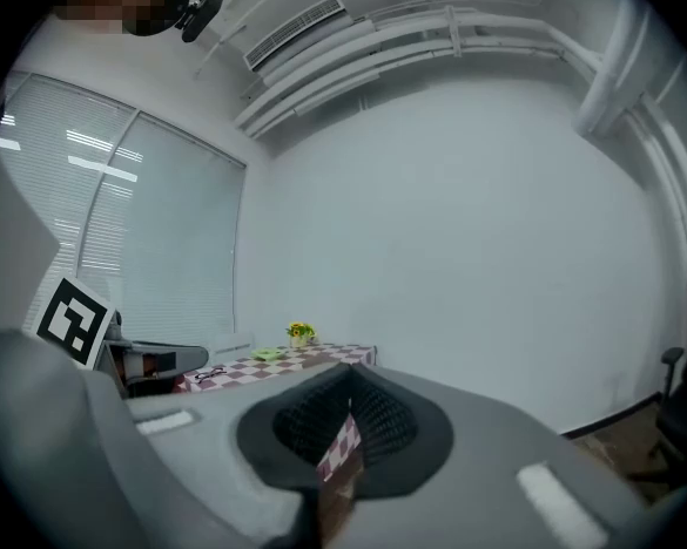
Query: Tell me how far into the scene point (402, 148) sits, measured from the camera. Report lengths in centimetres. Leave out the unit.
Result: 104.7
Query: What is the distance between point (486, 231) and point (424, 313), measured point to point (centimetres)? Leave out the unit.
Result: 55.9
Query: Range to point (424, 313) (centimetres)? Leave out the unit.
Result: 88.4
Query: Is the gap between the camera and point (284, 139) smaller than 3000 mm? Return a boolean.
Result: true
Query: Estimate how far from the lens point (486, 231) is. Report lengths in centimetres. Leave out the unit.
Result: 76.8
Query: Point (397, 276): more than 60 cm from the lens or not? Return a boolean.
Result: true
